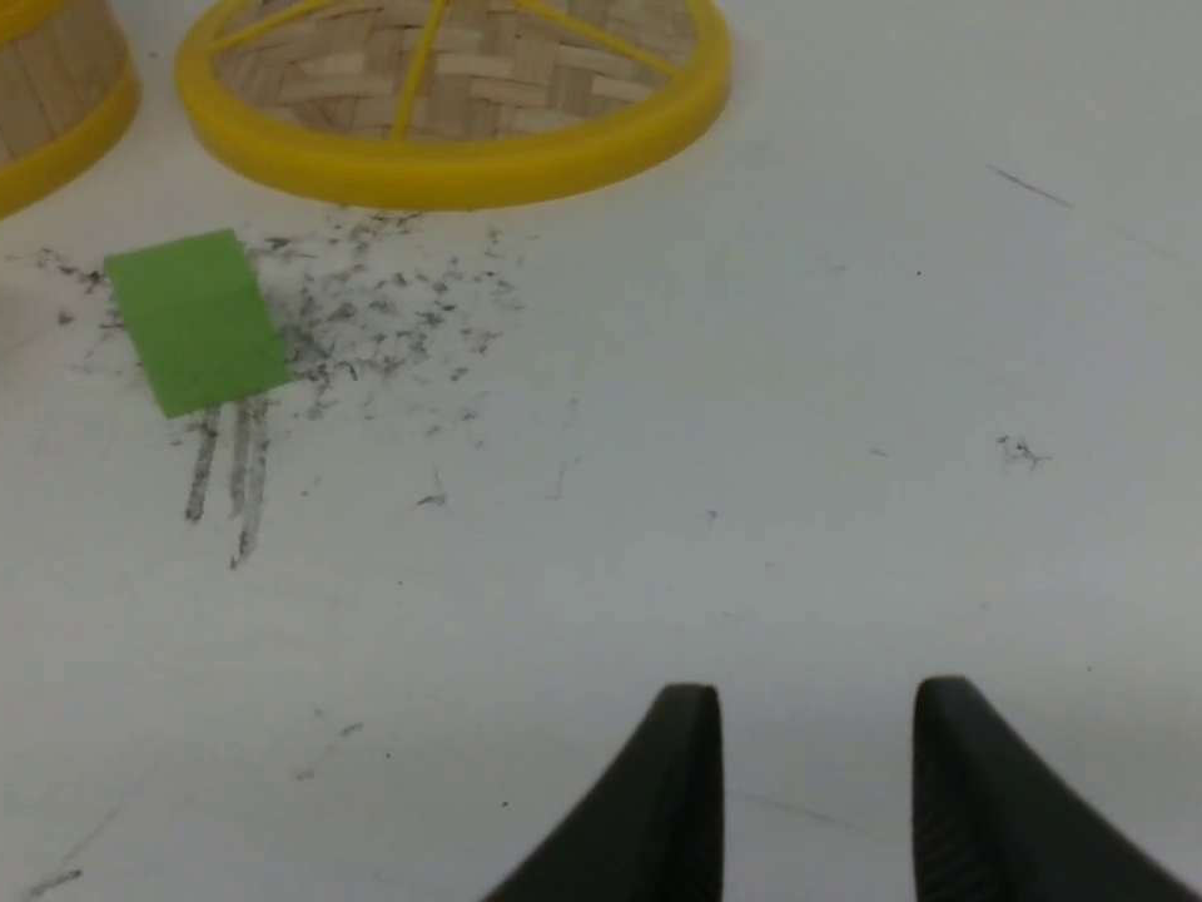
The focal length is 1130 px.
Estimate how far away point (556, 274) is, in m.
0.388
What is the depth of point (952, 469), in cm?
32.5
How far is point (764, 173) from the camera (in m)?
0.445
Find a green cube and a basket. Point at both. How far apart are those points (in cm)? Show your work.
Green cube: at (190, 302), depth ≈ 31.1 cm
Basket: at (40, 83), depth ≈ 40.0 cm
Offset across the image ≈ 13.4 cm
Depth offset = 40.0 − 31.1 = 8.9 cm
Total distance = √(offset across the image² + depth offset²) = √(13.4² + 8.9²) = 16.1 cm
